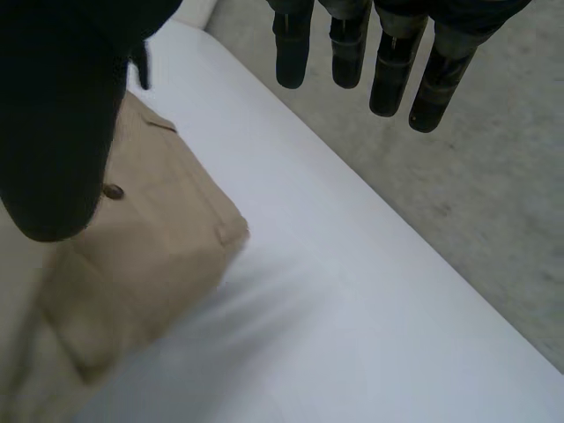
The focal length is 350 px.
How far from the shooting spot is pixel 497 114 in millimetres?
609

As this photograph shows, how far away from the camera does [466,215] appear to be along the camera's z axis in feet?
2.17

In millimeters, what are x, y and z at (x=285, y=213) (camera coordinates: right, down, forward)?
(10, 7, 482)

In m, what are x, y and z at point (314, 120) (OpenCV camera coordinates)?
(0.083, -0.208, 0.819)

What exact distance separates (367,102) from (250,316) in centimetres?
57.7

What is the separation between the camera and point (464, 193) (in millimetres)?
657

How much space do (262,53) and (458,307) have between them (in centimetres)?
72.2

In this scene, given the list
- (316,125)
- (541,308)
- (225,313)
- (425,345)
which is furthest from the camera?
(316,125)

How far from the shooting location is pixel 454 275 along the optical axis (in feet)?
2.16

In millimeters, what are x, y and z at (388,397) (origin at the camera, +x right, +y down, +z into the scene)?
(105, 183, 332)

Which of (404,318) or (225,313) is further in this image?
(404,318)

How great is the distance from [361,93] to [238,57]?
36.6cm

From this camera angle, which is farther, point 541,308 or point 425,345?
point 541,308

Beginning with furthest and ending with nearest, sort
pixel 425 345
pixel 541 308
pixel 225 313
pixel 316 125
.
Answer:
pixel 316 125
pixel 541 308
pixel 425 345
pixel 225 313

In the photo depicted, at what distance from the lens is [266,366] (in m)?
0.29

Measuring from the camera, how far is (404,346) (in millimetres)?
407

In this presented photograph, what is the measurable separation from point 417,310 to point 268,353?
0.911 ft

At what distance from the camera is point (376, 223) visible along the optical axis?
0.63m

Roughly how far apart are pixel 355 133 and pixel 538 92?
1.078 ft

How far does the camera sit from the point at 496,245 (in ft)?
2.10

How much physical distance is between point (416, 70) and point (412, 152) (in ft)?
0.53

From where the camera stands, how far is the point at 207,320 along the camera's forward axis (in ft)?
0.94

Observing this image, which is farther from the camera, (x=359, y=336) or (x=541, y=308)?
(x=541, y=308)
